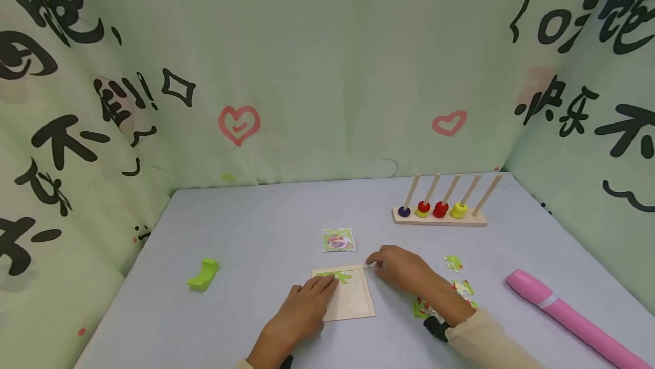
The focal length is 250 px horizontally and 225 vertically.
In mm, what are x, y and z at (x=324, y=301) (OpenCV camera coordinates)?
(9, 219, 420)

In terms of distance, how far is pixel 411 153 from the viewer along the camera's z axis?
2.253ft

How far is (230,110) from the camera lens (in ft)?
1.92

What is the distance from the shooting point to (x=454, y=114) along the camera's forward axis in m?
0.61

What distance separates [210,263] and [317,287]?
0.24m

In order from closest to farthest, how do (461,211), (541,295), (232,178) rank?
1. (541,295)
2. (461,211)
3. (232,178)

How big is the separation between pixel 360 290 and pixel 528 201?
20.75 inches

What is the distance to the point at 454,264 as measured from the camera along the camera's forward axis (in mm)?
523

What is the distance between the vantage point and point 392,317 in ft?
1.48

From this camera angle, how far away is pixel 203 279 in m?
0.49

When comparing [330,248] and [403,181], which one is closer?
[330,248]

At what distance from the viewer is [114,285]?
0.51 m

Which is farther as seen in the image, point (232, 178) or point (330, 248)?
point (232, 178)

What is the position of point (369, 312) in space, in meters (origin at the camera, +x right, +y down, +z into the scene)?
(0.093, 0.260, 0.458)

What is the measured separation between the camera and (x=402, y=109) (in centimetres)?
61.5

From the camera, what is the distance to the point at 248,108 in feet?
1.96

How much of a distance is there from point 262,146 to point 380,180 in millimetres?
353

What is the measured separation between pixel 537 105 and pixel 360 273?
0.62 m

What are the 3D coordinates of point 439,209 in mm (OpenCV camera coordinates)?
(289, 67, 598)

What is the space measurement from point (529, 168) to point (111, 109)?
102.1 cm

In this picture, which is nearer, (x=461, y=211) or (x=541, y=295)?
(x=541, y=295)

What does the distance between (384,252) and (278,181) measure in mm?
401

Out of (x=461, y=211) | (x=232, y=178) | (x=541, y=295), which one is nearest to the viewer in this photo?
(x=541, y=295)
